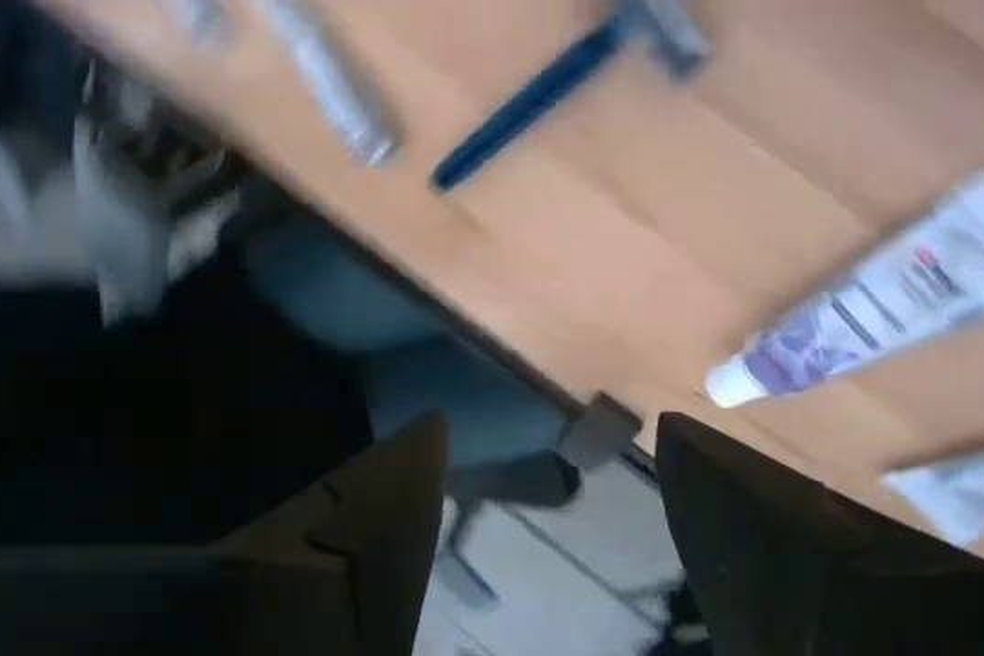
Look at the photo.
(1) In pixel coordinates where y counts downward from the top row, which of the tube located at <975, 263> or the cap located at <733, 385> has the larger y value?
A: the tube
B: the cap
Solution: B
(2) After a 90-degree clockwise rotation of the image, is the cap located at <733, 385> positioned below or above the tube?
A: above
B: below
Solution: A
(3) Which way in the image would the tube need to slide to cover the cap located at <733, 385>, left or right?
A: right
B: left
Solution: B
